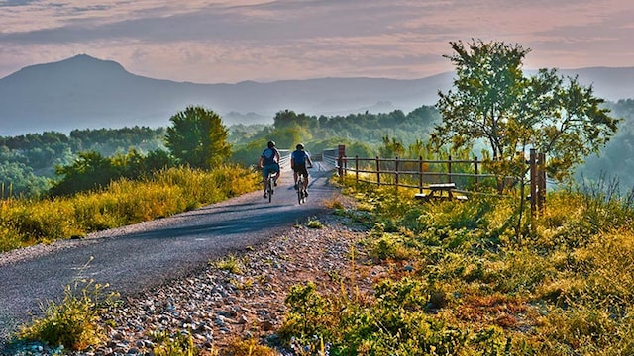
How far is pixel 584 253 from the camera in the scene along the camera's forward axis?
35.0 feet

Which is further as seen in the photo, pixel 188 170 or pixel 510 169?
pixel 188 170

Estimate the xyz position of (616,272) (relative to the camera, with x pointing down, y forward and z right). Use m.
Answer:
(1.40, 9.08, 4.45)

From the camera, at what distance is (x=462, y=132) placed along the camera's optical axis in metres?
27.2

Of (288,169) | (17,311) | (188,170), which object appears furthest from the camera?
(288,169)

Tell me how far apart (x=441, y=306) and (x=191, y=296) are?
355 centimetres

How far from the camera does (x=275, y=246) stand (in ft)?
39.4

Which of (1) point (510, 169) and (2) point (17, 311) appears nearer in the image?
(2) point (17, 311)

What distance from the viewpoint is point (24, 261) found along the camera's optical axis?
10742mm

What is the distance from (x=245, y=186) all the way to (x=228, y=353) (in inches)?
817

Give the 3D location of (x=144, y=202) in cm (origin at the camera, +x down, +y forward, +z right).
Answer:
(70, 1764, -498)

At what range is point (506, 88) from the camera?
26.7m

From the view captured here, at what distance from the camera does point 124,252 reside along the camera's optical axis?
11.3 m

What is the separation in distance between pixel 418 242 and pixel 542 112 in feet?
58.3

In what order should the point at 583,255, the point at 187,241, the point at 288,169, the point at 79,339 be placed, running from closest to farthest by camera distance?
the point at 79,339, the point at 583,255, the point at 187,241, the point at 288,169

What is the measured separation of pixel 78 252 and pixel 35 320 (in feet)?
16.2

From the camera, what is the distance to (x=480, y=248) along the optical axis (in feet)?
41.8

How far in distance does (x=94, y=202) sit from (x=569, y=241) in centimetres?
1191

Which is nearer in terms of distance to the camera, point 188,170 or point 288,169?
point 188,170

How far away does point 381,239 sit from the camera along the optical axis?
39.8ft

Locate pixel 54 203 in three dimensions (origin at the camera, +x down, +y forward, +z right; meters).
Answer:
(0.66, 16.05, -6.87)

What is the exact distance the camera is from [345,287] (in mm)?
9500

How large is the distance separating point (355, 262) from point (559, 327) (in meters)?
4.43
